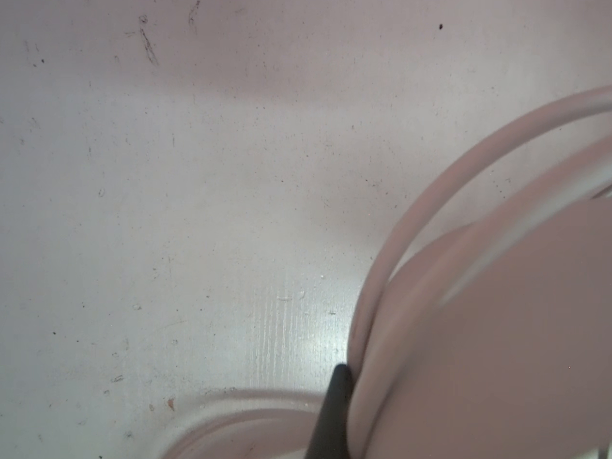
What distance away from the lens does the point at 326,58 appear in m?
0.167

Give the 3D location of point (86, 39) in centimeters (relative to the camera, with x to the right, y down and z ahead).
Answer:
(-10.9, -9.1, 17.8)

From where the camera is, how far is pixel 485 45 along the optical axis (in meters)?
0.156

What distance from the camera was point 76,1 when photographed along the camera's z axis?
0.174m

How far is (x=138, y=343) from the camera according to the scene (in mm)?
222

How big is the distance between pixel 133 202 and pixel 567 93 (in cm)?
25.1

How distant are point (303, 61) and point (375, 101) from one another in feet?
0.142

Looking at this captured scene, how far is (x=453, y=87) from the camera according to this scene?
16.4 centimetres

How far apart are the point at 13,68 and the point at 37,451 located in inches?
8.59

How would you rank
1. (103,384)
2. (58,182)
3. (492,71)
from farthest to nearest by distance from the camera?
(103,384) → (58,182) → (492,71)

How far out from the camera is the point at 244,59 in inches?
6.77

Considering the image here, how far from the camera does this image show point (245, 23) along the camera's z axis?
16.7cm

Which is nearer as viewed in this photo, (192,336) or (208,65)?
(208,65)

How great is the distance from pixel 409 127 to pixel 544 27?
88mm

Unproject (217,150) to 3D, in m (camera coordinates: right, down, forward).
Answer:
(-0.047, -0.042, 0.186)

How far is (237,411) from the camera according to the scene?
22.9 cm

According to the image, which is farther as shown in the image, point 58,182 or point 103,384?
point 103,384

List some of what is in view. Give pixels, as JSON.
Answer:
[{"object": "band", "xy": [543, 318]}]
